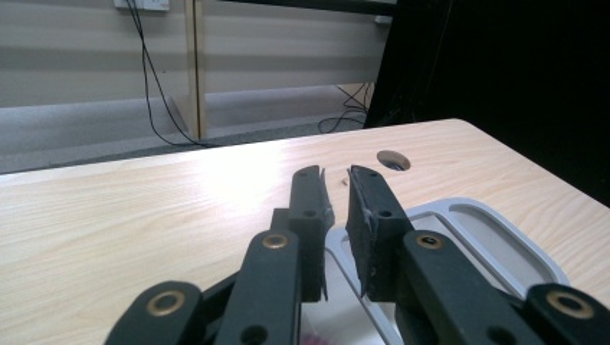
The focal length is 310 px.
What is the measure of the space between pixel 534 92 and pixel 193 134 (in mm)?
1385

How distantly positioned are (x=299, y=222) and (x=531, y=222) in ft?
1.37

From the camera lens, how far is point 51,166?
3.999 feet

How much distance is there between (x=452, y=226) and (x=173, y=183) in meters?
0.27

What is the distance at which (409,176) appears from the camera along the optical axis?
419 millimetres

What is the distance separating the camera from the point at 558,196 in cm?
44.2

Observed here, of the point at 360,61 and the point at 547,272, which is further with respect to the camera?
the point at 360,61

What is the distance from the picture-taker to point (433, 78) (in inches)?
54.77

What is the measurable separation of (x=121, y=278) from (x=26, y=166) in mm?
1340

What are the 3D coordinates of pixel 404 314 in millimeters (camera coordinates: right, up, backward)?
(24, -34, -74)

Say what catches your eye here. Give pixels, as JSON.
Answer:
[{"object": "white bin", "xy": [497, 247]}]

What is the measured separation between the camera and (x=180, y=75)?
4.282 feet

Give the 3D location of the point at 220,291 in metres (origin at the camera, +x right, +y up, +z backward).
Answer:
(-0.018, -0.026, -0.068)

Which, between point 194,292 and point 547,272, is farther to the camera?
point 547,272

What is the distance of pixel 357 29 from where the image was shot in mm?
1628

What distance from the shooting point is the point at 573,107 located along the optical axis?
0.91 m

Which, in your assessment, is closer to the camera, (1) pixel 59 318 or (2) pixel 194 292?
(2) pixel 194 292

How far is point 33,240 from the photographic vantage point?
0.829 feet
